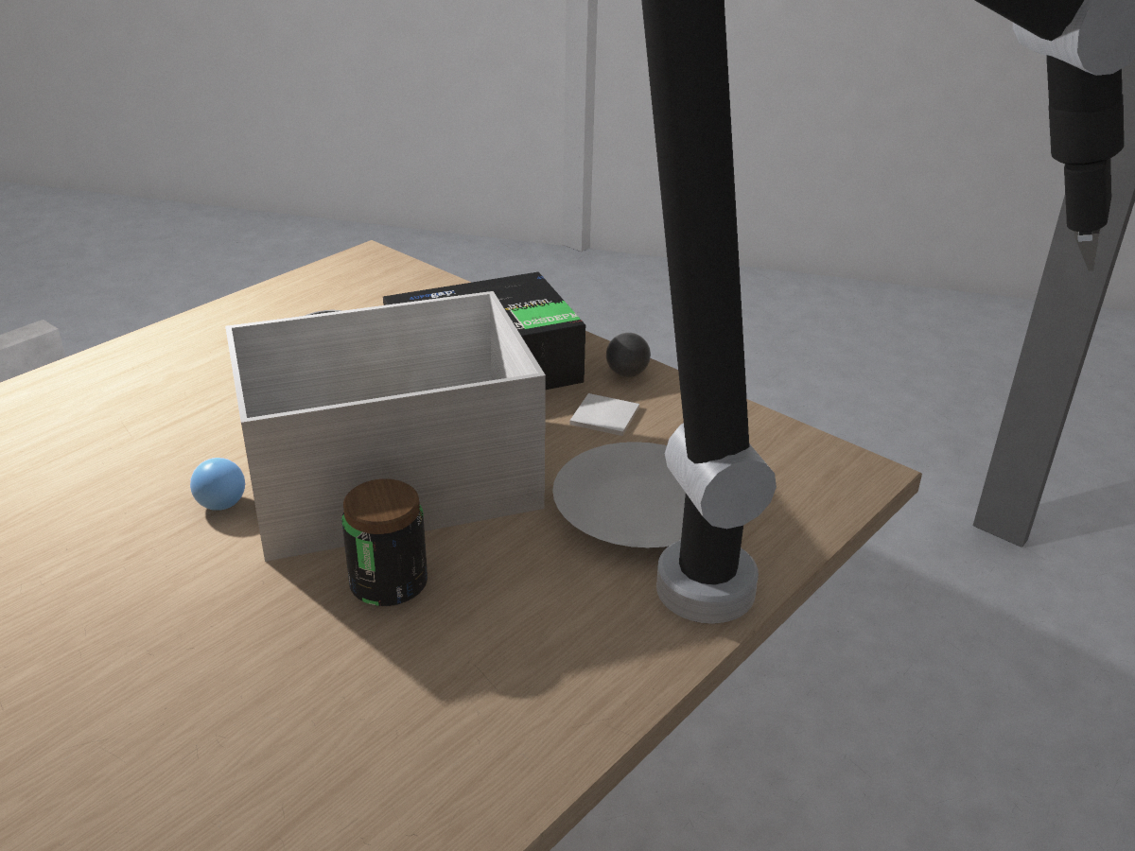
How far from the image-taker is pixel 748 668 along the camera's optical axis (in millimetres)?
2134

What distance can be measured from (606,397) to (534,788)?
602mm

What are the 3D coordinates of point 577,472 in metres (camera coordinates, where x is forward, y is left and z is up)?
(1.241, -0.011, -0.053)

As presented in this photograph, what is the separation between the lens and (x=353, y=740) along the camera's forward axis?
3.071ft

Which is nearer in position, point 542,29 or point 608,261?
point 542,29

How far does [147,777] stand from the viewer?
90.0 centimetres

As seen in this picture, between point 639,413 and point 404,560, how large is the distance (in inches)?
17.17

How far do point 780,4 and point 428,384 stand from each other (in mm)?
2372

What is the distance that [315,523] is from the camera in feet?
3.686

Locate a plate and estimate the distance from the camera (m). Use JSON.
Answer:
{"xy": [622, 494], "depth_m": 1.228}

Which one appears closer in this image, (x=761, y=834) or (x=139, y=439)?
(x=139, y=439)

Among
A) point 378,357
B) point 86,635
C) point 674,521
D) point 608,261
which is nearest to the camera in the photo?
point 86,635

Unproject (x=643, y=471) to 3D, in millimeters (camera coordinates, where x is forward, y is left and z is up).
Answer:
(1262, -87, -52)

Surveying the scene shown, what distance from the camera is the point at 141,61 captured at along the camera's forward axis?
378.8 cm

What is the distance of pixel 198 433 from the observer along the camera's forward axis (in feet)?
4.339

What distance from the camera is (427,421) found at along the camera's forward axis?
1102mm

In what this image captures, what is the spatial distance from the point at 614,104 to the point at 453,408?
2593 millimetres

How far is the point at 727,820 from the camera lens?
1841 mm

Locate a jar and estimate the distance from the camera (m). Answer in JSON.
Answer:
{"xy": [384, 542], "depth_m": 1.025}
